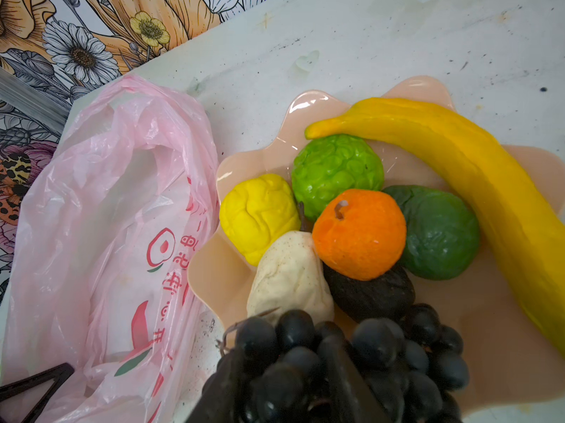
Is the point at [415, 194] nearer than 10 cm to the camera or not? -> no
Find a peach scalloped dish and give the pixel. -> [319, 99]
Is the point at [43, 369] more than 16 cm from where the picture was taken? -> yes
